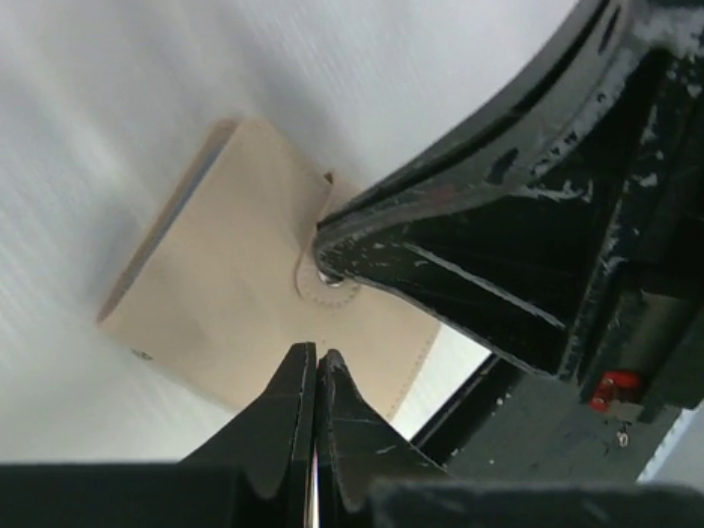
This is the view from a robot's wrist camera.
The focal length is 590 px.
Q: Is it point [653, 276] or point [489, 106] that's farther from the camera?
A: Point [489, 106] is further.
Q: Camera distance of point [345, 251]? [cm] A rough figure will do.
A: The camera is 17 cm from point [345, 251].
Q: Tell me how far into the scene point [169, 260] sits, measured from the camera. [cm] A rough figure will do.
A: Roughly 17 cm.
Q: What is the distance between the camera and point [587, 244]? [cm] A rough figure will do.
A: 14 cm from the camera.
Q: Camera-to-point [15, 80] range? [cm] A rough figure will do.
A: 15 cm from the camera.
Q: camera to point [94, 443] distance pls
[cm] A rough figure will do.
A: Its depth is about 17 cm.
